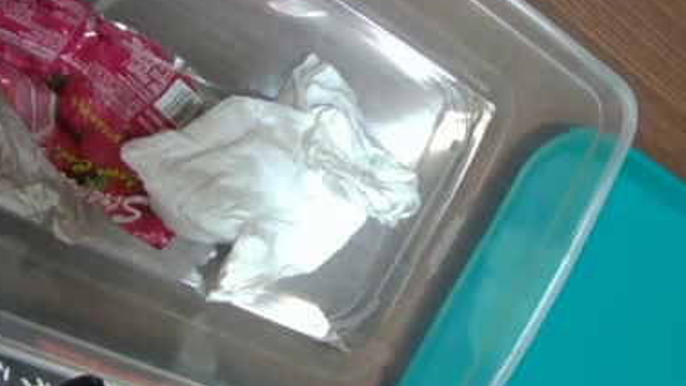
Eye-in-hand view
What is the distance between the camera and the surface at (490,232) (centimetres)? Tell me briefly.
From the lens, the surface at (490,232) is about 33.4 cm away.
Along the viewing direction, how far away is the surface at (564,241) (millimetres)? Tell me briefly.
The z-distance from the camera to the surface at (564,241) is 232 mm.
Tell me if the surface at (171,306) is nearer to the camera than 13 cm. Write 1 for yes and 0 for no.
0
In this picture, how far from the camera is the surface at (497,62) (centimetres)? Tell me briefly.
The depth of the surface at (497,62) is 31.8 cm.
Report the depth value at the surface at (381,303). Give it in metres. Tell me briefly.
The surface at (381,303) is at a depth of 0.330 m.
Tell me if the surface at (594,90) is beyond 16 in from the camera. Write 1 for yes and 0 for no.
0
